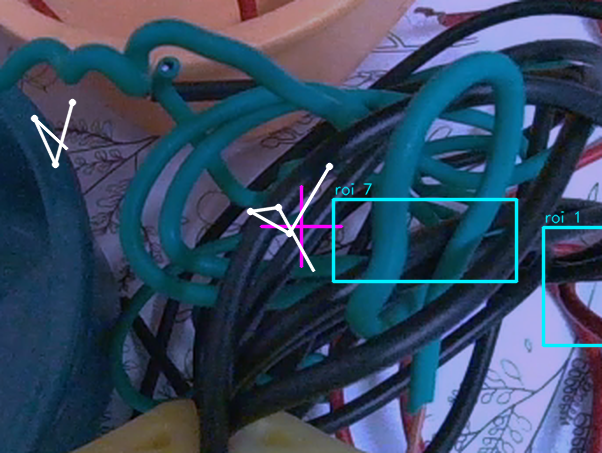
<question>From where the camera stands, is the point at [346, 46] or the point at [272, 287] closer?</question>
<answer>the point at [272, 287]</answer>
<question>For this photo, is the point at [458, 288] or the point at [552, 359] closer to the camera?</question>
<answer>the point at [458, 288]</answer>
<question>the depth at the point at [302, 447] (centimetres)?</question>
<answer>7.9 cm</answer>
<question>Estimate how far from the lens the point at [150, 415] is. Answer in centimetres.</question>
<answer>8.6 cm</answer>
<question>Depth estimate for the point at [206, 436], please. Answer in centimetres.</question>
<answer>7.9 cm</answer>
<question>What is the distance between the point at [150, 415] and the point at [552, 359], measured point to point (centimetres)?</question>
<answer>10.4 cm</answer>
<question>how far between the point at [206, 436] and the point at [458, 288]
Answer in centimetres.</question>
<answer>3.3 cm</answer>
